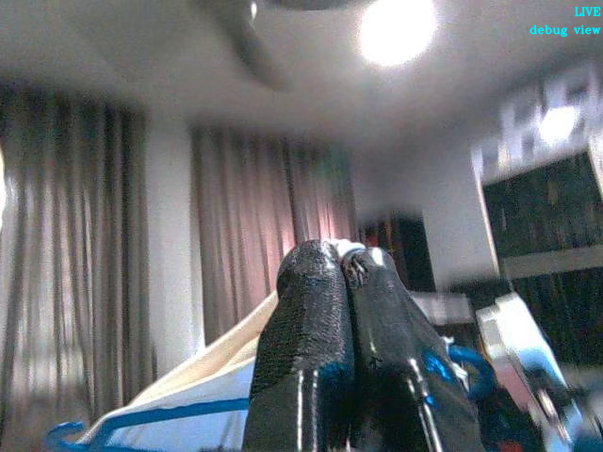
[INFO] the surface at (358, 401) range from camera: 6.2 centimetres
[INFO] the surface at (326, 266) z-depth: 7.9 centimetres
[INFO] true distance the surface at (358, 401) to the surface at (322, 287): 2.0 centimetres
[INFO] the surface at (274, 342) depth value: 6.5 centimetres
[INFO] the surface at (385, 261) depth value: 8.4 centimetres
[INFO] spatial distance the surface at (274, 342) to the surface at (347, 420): 1.7 centimetres
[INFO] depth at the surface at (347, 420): 6.2 centimetres
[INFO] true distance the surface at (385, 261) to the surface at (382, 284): 1.1 centimetres
